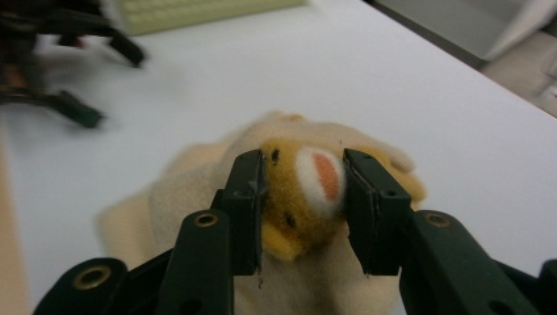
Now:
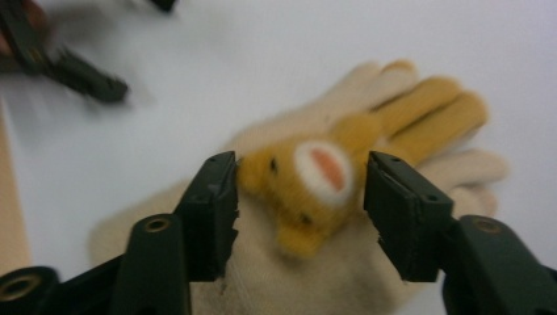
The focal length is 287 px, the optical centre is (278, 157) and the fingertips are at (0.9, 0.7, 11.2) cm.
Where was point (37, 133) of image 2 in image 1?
[29, 146]
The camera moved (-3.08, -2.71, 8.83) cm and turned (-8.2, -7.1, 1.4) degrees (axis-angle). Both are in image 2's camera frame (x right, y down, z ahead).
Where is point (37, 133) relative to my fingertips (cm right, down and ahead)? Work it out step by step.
In image 1: (29, 146)
Lens distortion: small
With the camera's turn undone = (29, 146) rotated by (8.2, 7.1, -1.4) degrees = (82, 112)
Shift in x = 82 - 37 = 45 px
Pixels from centre = 82 - 278 = -196 px
Depth = (focal length · move right - pixels from centre · move ahead) / shift = (287 · (-3.08) - (-196) · 8.83) / 45 = (-883.96 - (-1730.68)) / 45 = 846.72 / 45 = 18.8 cm
Right of the camera ≈ -16.0 cm
Down from the camera ≈ -1.6 cm
Offset = (right, down, depth) - fingertips = (-16.0, -1.6, 18.8) - (0.9, 0.7, 11.2) = (-16.9, -2.3, 7.6) cm
Between the fingers? no
